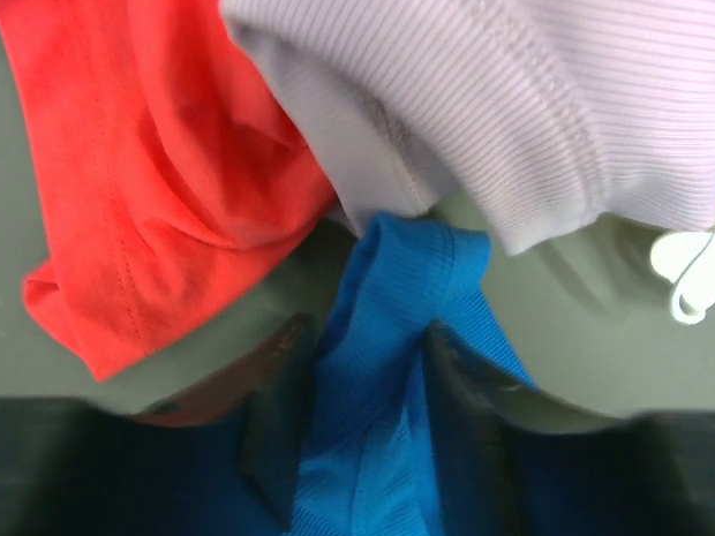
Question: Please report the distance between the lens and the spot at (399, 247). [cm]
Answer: approx. 12.2 cm

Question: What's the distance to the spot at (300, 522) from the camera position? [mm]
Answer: approx. 138 mm

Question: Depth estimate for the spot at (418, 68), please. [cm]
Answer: approx. 7.2 cm

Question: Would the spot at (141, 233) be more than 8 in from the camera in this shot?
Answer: nope

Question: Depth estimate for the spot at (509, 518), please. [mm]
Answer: approx. 62 mm

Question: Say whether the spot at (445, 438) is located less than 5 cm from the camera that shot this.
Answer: nope

